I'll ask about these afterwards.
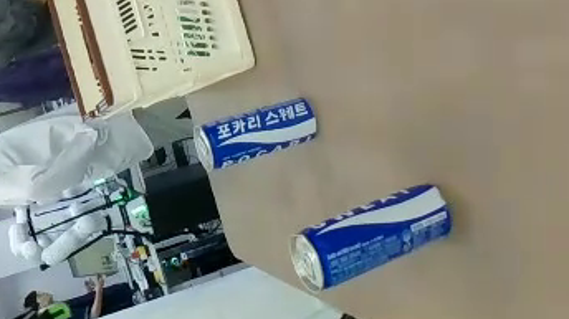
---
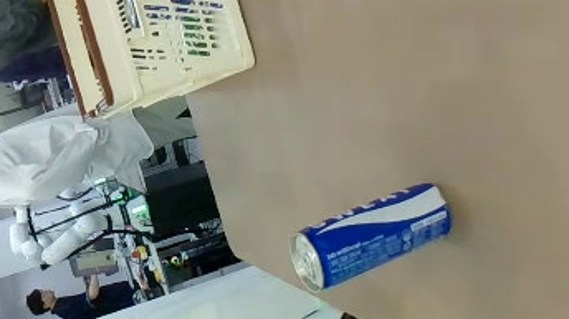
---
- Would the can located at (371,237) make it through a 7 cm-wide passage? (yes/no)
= yes
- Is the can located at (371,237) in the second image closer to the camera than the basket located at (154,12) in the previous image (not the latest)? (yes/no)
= yes
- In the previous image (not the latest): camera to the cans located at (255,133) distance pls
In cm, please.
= 64.2
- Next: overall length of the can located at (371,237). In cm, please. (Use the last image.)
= 14.0
